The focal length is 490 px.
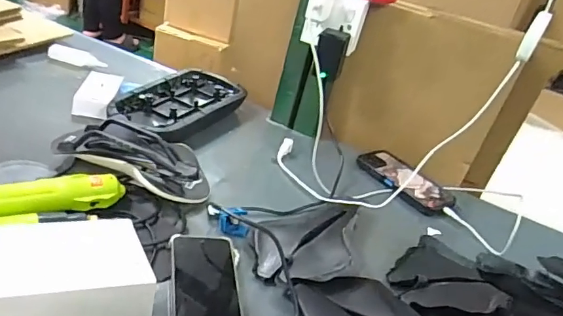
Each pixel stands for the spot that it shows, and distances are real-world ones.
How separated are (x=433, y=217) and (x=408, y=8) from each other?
0.352m

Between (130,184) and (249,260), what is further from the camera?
(130,184)

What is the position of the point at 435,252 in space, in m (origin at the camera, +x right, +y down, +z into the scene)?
(0.213, 0.133, 0.718)

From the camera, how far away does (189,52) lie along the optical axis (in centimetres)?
207.2

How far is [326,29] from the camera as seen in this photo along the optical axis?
0.811 metres

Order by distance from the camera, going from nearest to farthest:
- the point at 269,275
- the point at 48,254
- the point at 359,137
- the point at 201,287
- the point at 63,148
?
1. the point at 48,254
2. the point at 201,287
3. the point at 269,275
4. the point at 63,148
5. the point at 359,137

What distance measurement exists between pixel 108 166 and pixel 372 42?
520 millimetres

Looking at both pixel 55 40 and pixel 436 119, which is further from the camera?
pixel 55 40

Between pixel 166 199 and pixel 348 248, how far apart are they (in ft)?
0.829

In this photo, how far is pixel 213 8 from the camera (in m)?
2.164

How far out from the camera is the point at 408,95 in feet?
3.020

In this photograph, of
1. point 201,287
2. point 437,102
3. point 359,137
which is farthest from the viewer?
point 359,137

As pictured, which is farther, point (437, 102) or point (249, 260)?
point (437, 102)

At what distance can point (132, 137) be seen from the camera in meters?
0.691

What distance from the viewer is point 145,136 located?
0.695 m

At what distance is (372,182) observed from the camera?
90.9cm

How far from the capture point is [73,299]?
426mm

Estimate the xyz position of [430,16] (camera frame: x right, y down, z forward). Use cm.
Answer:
(23.9, -23.1, 84.4)

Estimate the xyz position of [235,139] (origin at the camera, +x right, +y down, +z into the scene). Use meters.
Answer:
(-0.096, -0.039, 1.009)

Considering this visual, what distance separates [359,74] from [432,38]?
146 millimetres

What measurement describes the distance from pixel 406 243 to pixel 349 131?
0.332 m

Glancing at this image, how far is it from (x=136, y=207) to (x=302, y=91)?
42.6 cm

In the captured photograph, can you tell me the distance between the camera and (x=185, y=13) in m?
2.174
